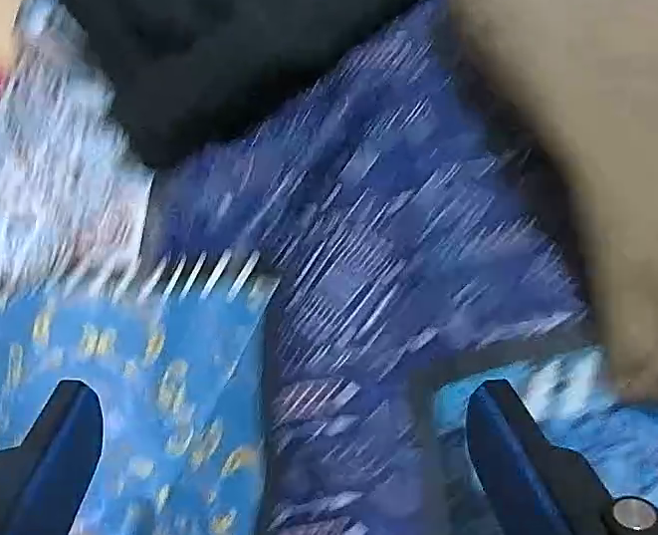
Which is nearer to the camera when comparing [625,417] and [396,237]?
[625,417]

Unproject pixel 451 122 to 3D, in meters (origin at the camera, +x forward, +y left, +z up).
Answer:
(0.201, -0.042, 0.049)

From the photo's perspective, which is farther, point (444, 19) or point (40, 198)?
point (40, 198)

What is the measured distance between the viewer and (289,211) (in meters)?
0.223

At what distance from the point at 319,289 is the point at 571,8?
125mm

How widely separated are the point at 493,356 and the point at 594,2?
5.00 inches

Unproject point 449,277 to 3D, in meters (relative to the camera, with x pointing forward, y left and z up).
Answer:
(0.170, -0.034, -0.003)

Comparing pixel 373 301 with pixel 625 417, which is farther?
pixel 373 301

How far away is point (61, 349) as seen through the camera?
219mm

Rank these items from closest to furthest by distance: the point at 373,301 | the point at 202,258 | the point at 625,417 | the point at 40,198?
1. the point at 625,417
2. the point at 373,301
3. the point at 202,258
4. the point at 40,198

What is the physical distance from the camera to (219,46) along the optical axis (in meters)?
0.265

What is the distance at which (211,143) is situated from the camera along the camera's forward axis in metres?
0.257

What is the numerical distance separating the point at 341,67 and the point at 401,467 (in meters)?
0.188

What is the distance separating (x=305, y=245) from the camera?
0.200m

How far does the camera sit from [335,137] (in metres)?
0.232

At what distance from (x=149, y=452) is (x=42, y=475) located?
130 mm

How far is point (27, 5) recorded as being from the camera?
30.7 centimetres

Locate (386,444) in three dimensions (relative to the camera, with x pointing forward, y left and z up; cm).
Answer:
(14.5, -1.4, -4.3)

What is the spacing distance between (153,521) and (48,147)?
0.667 ft

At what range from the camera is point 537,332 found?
0.151 metres

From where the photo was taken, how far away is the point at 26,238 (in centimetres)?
26.1

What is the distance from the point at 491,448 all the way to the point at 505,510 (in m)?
0.012

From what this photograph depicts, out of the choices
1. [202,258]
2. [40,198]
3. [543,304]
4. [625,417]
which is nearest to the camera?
[625,417]
